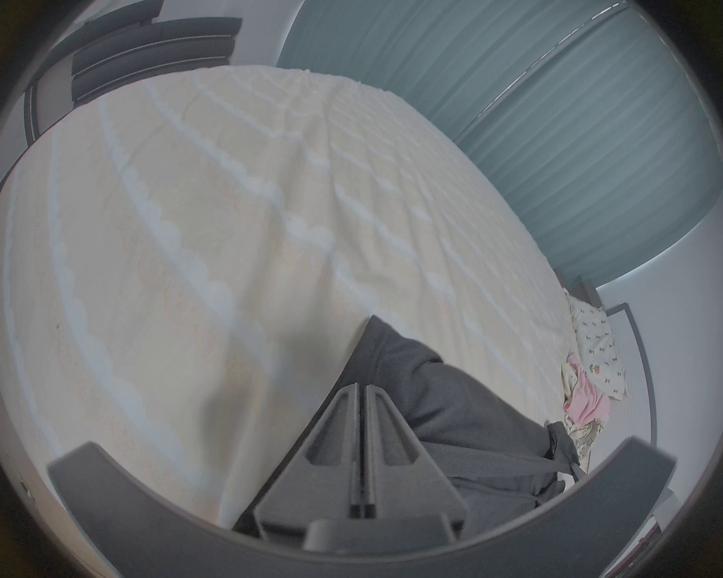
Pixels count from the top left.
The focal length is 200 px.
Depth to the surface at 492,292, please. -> 26.7 centimeters
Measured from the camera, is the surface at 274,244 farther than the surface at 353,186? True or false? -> false
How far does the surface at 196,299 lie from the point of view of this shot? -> 8.9 centimeters
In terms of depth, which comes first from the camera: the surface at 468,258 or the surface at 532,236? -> the surface at 468,258
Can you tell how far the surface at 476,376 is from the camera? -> 17.6 centimeters
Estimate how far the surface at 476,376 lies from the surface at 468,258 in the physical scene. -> 16.7 centimeters
